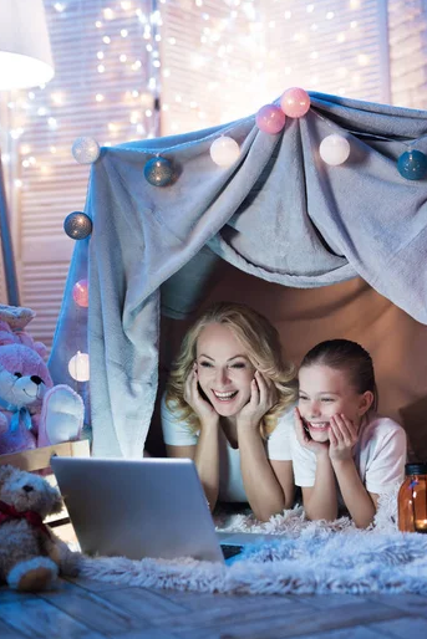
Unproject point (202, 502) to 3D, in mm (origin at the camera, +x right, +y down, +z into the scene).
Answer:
(-20, 324, 1551)

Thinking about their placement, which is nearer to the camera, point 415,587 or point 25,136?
point 415,587

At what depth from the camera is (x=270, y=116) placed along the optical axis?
1.84 meters

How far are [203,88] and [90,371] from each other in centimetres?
217

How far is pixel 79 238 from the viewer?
6.93 ft

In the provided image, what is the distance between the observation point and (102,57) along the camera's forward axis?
12.3ft

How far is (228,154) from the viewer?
1.91 m

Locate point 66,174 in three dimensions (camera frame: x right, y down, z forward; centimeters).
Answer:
(-63, -62, 373)

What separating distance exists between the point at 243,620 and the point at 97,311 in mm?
962

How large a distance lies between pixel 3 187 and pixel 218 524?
171cm

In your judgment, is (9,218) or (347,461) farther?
(9,218)

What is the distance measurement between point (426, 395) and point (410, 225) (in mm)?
640

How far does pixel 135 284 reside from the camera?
2073mm

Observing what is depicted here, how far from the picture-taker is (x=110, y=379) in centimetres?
209

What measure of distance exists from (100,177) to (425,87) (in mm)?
2207

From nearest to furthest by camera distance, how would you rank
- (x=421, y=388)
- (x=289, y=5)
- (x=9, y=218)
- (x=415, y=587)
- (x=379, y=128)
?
(x=415, y=587), (x=379, y=128), (x=421, y=388), (x=9, y=218), (x=289, y=5)

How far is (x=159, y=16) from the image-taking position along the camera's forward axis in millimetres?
3734

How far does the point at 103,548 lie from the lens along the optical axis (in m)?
1.72

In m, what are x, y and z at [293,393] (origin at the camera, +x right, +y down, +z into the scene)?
(0.19, 0.18, 2.11)

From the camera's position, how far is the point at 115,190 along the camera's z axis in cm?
209

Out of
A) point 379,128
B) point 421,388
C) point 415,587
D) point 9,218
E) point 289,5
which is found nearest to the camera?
point 415,587

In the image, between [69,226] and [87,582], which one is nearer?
[87,582]

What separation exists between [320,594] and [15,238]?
2610 mm
